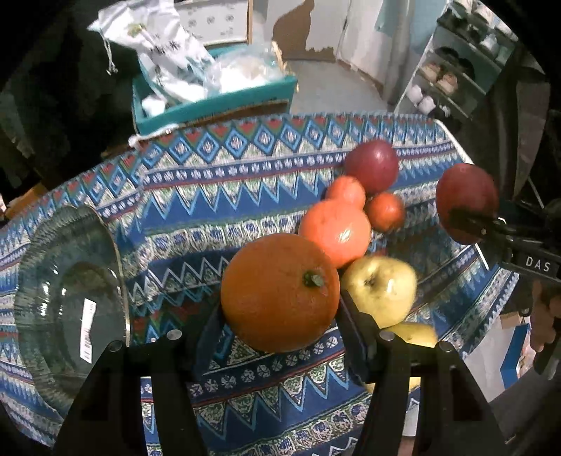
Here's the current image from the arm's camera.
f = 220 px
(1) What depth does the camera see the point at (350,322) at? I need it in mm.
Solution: approx. 84 mm
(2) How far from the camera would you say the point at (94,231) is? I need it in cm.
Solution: approx. 16.4 cm
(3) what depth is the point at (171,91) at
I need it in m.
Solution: approx. 0.329 m
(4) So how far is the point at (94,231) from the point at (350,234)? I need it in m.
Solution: approx. 0.254 m
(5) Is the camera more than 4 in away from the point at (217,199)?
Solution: yep
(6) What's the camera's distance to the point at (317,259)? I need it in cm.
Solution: approx. 10.0 cm
